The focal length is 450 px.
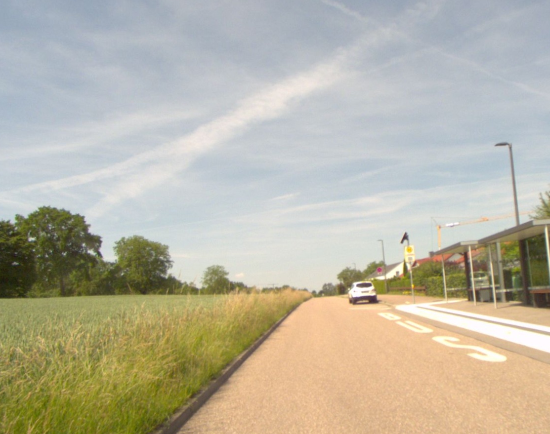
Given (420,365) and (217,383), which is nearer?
(217,383)

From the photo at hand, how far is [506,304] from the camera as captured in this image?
16.7 m

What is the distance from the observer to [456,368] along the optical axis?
7.50 m

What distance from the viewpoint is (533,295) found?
1377 cm

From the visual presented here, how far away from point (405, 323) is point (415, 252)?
26.8 feet

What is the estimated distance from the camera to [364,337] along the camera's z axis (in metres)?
12.9

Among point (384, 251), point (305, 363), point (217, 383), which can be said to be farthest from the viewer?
point (384, 251)

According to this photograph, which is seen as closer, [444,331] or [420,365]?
[420,365]

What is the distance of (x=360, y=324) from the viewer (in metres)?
16.9

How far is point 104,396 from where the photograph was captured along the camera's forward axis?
4128 mm

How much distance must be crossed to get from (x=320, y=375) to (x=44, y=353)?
4451 mm

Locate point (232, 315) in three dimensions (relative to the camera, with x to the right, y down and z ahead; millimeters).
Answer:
(-1084, 2738, 12171)

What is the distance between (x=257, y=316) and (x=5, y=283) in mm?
61626

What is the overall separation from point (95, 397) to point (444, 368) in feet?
19.6

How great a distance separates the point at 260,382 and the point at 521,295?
1409cm

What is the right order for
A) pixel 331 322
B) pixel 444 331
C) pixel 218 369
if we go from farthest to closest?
pixel 331 322, pixel 444 331, pixel 218 369

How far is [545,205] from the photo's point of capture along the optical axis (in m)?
14.1

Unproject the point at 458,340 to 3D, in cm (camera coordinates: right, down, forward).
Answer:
(470, 312, 1062)

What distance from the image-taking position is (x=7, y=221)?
65637mm

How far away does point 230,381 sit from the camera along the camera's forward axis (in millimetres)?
7910

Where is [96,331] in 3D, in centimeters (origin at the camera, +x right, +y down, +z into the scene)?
(-328, 218, 851)

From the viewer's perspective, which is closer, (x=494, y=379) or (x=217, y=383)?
(x=494, y=379)

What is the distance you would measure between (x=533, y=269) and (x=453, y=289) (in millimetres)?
11177
